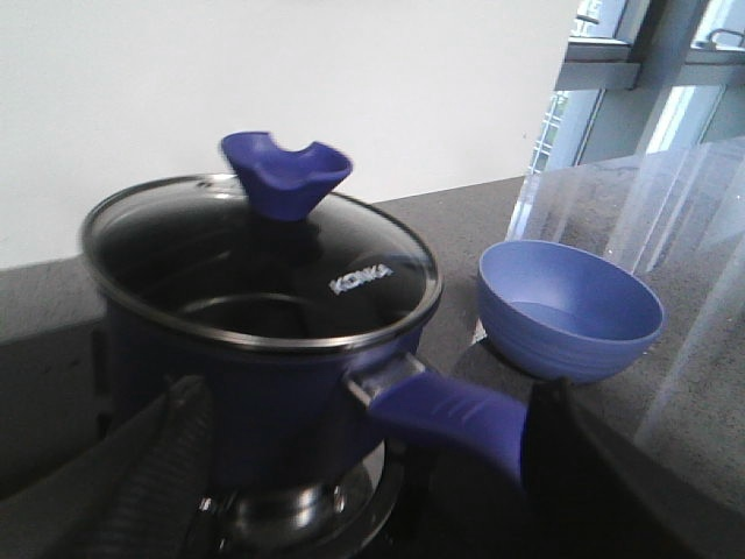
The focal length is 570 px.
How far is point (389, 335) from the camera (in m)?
0.239
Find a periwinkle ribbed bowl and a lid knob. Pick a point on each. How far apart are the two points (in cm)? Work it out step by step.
Periwinkle ribbed bowl: at (562, 311), depth ≈ 52.5 cm
Lid knob: at (285, 183), depth ≈ 24.5 cm
Gap across the image ≈ 22.5 cm
Depth gap = 52.5 - 24.5 = 28.0 cm
Distance = sqrt(gap across the image^2 + depth gap^2) = sqrt(22.5^2 + 28.0^2) = 35.9 cm
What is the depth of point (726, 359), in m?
0.527
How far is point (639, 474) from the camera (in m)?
0.079
